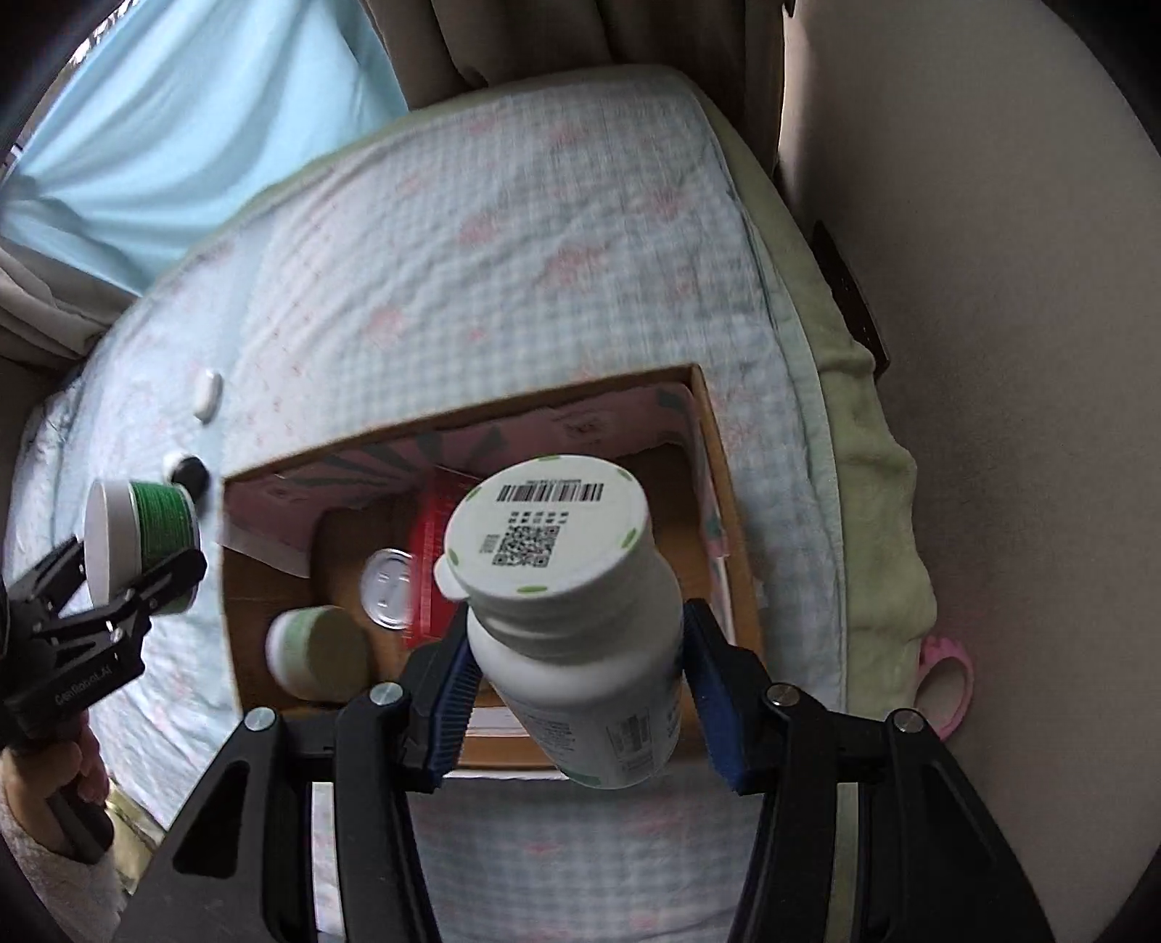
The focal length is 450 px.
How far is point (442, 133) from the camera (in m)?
0.39
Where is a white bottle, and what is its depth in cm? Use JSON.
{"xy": [574, 623], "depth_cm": 7.6}
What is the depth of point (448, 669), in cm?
8.3
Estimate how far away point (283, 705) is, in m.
0.24
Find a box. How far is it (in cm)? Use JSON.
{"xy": [308, 519], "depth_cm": 30.5}
